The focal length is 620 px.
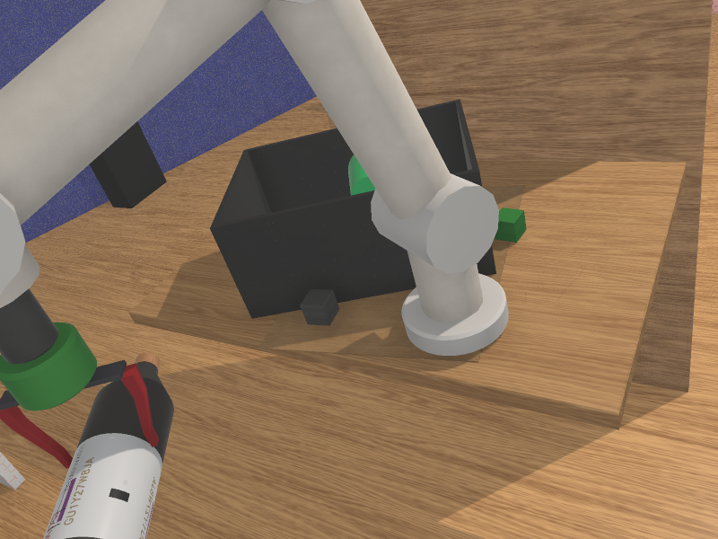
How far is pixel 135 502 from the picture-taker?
0.58 m

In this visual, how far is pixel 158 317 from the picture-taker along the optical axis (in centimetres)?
104.5

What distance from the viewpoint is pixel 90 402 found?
6.891 ft

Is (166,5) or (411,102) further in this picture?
(411,102)

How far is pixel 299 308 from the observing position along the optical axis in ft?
3.13

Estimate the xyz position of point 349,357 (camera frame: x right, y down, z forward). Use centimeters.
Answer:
(-1.3, 11.9, 84.3)

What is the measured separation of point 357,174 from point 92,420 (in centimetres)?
50.9

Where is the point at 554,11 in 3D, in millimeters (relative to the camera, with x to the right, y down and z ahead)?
(356, -471, 1134)

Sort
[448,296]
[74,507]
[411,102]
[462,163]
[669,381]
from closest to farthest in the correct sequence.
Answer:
[74,507] → [411,102] → [448,296] → [462,163] → [669,381]

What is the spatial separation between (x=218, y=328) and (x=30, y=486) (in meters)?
1.28

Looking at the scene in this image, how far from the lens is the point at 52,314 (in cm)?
264.2

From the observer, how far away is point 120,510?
0.56 meters

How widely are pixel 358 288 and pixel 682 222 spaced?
0.75m

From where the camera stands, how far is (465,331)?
771 mm

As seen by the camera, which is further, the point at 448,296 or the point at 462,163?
the point at 462,163

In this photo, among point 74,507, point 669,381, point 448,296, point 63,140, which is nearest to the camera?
point 63,140

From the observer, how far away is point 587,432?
1509mm

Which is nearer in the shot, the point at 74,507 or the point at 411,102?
the point at 74,507

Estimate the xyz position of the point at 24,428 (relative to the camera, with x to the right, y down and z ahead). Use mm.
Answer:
(-326, 154, 605)

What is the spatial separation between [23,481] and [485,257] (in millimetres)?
1680

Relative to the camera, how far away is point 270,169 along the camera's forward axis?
1.10 meters

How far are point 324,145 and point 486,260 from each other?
14.22 inches
